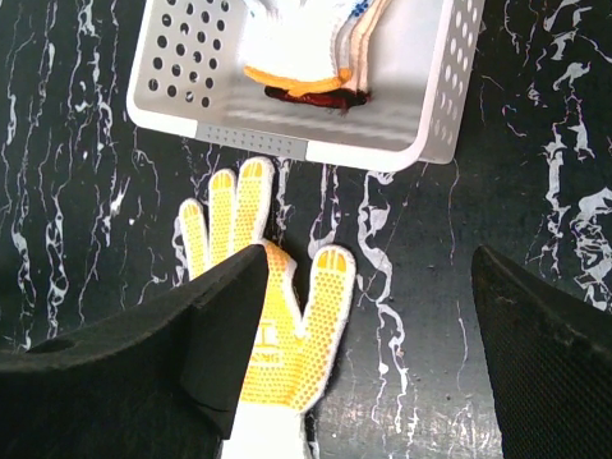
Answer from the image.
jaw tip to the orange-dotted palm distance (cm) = 27
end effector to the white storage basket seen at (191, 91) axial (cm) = 21
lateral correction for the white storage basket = left
